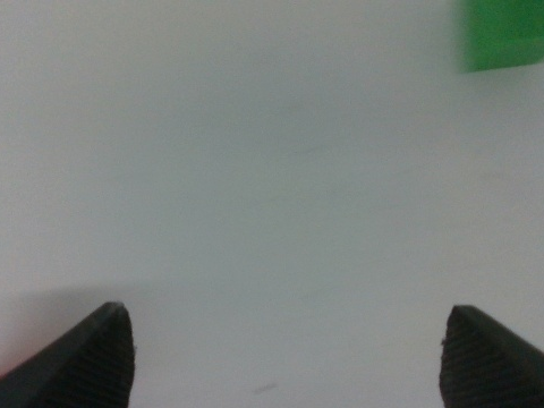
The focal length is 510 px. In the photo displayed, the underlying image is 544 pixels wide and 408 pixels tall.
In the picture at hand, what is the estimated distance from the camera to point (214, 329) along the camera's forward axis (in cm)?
31.4

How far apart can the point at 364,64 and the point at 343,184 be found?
0.262 feet

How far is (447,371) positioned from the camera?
0.118 meters

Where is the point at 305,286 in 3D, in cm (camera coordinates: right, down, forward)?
(2.1, 5.1, 31.9)

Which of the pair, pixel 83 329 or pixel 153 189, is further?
pixel 153 189

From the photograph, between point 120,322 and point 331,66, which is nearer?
point 120,322

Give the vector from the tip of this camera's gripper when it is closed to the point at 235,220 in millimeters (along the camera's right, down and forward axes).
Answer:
(-26, -22, 202)

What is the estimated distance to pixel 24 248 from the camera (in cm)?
31.4

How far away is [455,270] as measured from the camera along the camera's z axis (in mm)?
324

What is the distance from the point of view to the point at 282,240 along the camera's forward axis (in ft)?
1.054

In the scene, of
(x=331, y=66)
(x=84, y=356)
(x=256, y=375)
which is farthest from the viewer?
(x=331, y=66)

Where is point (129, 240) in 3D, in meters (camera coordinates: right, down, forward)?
(-0.089, 0.023, 0.317)

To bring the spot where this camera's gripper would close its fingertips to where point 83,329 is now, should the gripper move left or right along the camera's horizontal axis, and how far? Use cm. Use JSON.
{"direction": "left", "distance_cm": 4.0}

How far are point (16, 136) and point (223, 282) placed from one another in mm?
161

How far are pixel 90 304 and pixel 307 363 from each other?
13.9cm

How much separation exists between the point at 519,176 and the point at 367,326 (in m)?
0.136

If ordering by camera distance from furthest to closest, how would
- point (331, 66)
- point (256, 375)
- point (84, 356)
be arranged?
point (331, 66), point (256, 375), point (84, 356)

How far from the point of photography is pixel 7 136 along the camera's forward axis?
0.321 metres

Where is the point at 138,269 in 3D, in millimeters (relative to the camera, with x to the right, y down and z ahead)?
(-83, 41, 316)

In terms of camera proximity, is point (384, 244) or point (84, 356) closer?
point (84, 356)

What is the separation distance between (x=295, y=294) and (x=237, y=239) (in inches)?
1.94

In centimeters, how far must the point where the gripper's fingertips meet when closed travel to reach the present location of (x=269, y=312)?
20.0

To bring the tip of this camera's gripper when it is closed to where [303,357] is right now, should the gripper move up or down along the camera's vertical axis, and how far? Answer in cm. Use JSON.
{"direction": "down", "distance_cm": 6.1}

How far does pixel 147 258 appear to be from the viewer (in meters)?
0.317

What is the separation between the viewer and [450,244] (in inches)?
12.81

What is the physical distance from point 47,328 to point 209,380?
0.104 metres

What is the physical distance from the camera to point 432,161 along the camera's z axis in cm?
33.0
